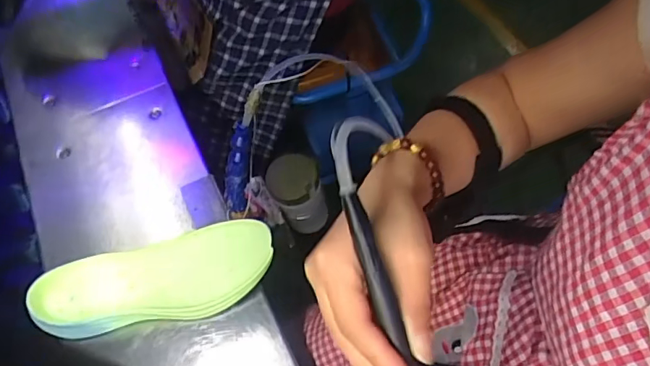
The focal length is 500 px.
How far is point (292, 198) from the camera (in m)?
0.711
